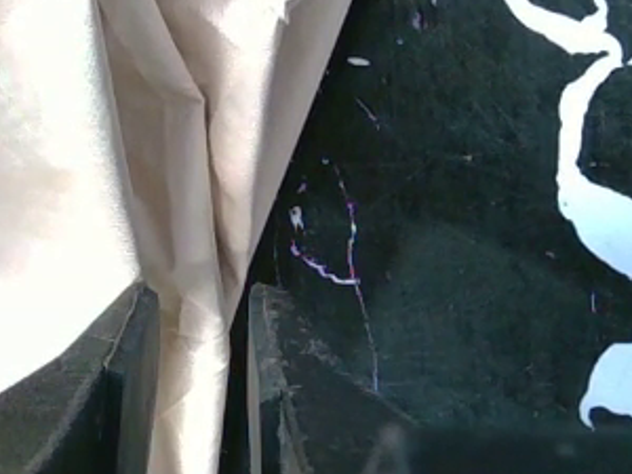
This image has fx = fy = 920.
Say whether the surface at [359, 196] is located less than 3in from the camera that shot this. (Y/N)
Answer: N
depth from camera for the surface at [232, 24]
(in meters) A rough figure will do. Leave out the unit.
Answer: 0.15
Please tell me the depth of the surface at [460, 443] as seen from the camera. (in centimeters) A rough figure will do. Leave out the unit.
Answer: 4
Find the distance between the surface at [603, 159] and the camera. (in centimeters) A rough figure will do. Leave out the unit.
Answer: 15
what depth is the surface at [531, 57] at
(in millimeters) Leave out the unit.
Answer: 148
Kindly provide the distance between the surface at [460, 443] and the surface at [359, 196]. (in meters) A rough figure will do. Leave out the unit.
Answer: 0.14
